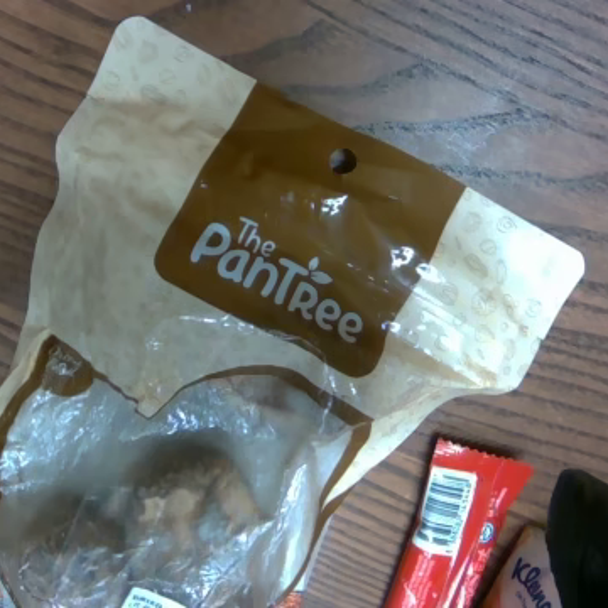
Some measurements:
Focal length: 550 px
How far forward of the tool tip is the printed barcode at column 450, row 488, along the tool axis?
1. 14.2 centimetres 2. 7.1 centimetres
2
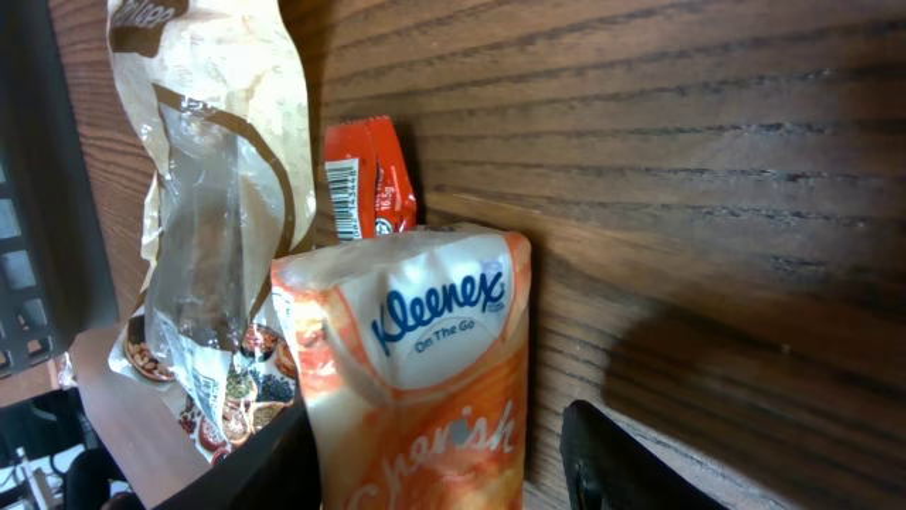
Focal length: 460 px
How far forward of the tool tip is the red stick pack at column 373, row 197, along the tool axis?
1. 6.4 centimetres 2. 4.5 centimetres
2
